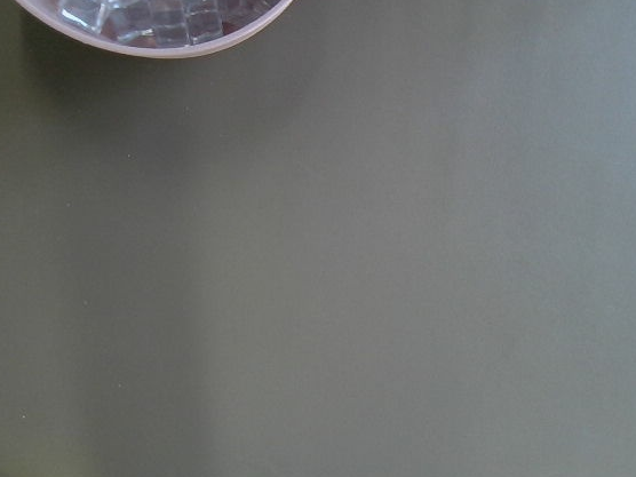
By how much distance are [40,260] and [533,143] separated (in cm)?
36.2

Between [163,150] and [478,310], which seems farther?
[478,310]

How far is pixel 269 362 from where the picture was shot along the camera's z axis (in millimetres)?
389

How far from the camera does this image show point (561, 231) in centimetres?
39.5

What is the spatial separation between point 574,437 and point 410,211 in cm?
22.3

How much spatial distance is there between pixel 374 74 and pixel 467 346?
0.211 meters

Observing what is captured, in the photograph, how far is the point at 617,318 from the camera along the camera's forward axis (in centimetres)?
40.5

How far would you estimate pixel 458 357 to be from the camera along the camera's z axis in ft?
1.307

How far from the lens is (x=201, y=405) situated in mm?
388

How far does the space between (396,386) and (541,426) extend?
0.121 metres

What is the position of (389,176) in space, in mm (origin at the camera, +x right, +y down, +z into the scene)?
(52, -45, 382)

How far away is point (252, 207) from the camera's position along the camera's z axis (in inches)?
14.84

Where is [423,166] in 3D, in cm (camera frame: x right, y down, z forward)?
(7.7, -5.2, 38.3)

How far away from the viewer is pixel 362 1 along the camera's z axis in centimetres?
36.9

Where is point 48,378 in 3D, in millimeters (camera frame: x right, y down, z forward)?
(-192, 100, 378)

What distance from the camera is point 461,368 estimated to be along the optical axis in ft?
1.310

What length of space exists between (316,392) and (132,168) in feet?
0.686

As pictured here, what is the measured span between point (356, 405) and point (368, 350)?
0.043 metres

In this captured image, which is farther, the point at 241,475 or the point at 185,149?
the point at 241,475

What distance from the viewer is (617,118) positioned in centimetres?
39.0
